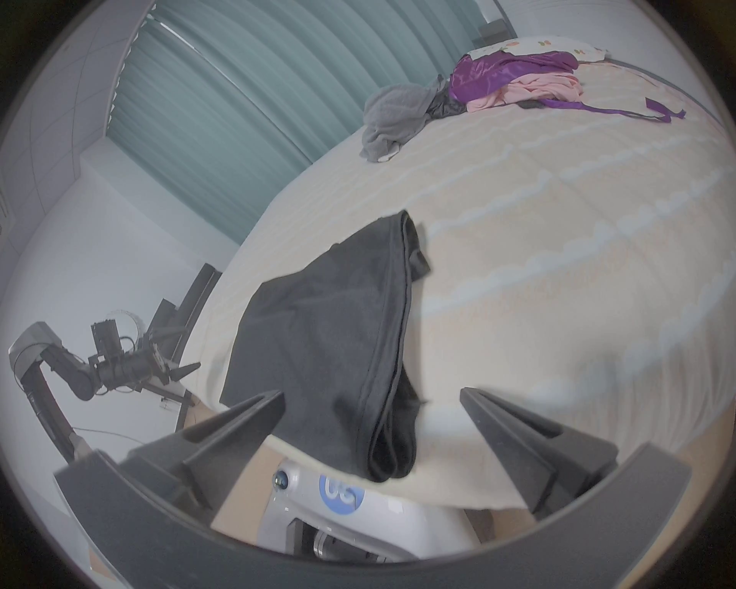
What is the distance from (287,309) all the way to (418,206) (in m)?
0.20

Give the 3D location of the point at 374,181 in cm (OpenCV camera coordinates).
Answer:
(1.3, -20.2, 32.7)

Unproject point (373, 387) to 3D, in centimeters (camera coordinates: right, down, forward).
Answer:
(0.4, 6.0, 12.3)

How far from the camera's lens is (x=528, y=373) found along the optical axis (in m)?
0.08

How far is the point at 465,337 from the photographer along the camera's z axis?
0.375ft

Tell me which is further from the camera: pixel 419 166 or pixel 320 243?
pixel 320 243

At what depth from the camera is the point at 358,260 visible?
0.20 meters

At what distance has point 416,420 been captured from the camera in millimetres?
105

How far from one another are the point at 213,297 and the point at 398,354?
3.254ft

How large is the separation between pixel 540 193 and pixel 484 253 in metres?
0.08

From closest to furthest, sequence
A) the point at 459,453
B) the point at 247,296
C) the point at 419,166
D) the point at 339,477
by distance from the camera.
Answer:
the point at 459,453, the point at 339,477, the point at 419,166, the point at 247,296

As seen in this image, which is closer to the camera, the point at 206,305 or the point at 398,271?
the point at 398,271

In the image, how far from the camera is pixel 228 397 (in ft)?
0.76

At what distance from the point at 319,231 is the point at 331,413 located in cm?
30.9

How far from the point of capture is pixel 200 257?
191.4cm

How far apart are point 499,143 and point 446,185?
0.10 metres

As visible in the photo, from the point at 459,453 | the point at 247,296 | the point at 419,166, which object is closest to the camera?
the point at 459,453

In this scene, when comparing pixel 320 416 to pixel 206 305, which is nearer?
pixel 320 416

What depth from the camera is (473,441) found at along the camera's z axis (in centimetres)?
8.3

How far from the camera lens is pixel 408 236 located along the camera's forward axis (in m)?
0.17

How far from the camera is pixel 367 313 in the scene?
0.16m

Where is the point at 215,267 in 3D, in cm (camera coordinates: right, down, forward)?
(-186.4, -33.7, 205.8)

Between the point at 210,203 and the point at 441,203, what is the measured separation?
2637mm
